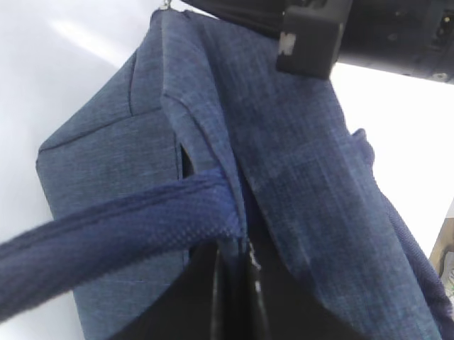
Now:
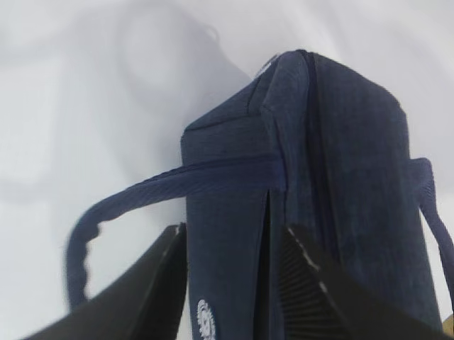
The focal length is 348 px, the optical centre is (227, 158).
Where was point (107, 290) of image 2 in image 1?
on the gripper
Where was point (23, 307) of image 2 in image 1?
out of view
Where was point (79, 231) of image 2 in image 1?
out of view
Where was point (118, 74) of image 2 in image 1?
out of view
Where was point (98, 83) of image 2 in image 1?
out of view
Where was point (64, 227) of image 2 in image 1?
out of view
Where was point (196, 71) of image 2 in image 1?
[47, 88]
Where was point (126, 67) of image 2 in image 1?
out of view
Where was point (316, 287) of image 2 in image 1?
on the gripper
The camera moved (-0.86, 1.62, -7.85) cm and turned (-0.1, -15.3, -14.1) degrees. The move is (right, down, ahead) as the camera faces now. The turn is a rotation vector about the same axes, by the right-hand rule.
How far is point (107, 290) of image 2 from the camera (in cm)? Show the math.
In image 1: it moves with the camera, so can't triangulate
Depth ≈ 7.8 cm
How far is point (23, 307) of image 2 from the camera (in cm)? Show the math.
In image 1: out of view, so can't triangulate
Depth ≈ 27.9 cm
